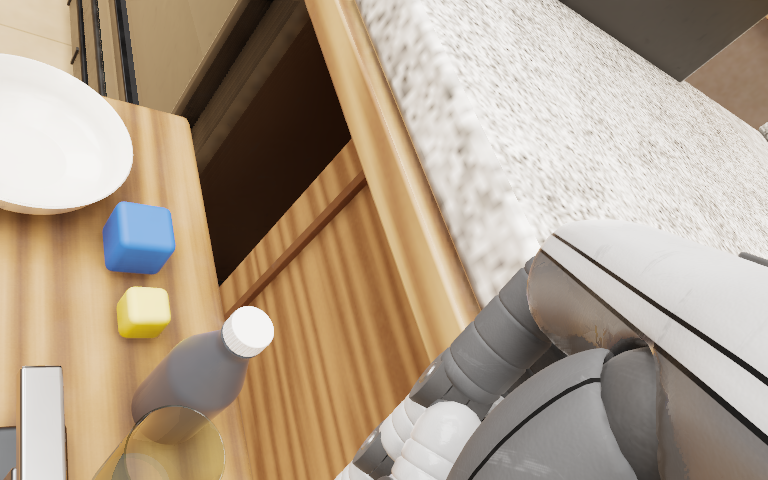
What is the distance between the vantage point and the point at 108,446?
0.51 metres

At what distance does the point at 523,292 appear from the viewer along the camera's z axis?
136 millimetres

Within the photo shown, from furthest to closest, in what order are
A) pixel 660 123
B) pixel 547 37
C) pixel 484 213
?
pixel 660 123 → pixel 547 37 → pixel 484 213

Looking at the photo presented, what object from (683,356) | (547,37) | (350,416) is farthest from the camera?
(350,416)

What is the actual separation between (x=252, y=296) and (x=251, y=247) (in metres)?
0.27

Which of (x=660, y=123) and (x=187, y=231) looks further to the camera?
(x=660, y=123)

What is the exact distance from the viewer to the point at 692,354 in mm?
72

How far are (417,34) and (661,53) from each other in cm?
84.9

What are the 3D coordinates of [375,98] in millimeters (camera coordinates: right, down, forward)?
(-9, -143, 610)

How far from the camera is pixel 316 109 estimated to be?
1.08m

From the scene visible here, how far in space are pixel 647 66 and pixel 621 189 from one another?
66.4cm

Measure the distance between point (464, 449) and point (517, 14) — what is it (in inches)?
31.91

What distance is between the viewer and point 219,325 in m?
0.65

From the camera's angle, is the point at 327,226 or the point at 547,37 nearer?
the point at 547,37

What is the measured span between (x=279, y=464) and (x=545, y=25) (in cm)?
83.1

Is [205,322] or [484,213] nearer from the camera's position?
[484,213]

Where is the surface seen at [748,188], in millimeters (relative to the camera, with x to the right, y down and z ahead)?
(693, -98, 1147)

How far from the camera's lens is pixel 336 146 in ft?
3.89

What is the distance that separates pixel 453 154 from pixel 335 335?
0.50 meters

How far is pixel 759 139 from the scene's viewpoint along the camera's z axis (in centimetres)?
165.3

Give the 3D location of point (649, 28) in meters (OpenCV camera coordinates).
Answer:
(0.509, -0.406, 1.158)

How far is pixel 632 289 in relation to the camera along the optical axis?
0.303 feet

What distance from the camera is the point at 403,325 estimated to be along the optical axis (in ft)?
2.81
